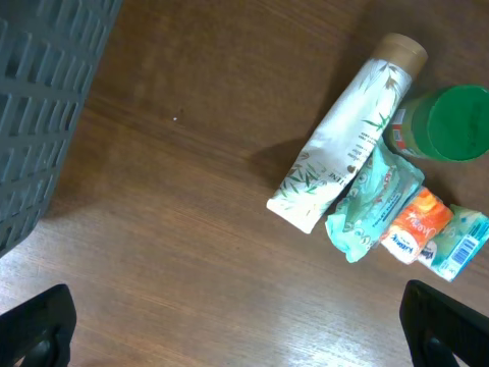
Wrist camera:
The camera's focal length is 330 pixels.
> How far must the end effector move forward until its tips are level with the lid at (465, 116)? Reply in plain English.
Along the tool axis, the lid at (465, 116) sits beyond the tool tip by 20.6 cm.
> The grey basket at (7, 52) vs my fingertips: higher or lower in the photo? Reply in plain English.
In the photo, the grey basket at (7, 52) appears higher than the fingertips.
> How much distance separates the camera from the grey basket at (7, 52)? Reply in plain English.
The scene depth at the grey basket is 17.2 cm.
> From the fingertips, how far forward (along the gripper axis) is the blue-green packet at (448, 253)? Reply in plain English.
In the gripper's forward direction, the gap from the tips to the blue-green packet at (448, 253) measures 19.9 cm.
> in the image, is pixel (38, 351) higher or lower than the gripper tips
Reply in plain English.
In the image, pixel (38, 351) appears lower than the gripper tips.
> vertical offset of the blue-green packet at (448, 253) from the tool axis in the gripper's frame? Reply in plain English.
The up/down move of the end effector in its own frame that lines it up with the blue-green packet at (448, 253) is 13.8 cm down.
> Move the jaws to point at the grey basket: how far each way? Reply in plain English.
Lining the jaws up with the grey basket requires a translation of 12.2 cm to the left and 5.9 cm up.
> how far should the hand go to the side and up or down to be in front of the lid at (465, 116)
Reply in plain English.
Lining the jaws up with the lid at (465, 116) requires a translation of 19.2 cm to the right and 0.1 cm up.
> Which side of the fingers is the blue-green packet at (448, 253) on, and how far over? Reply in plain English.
The left/right gap between the gripper fingers and the blue-green packet at (448, 253) measures 21.3 cm to the right.
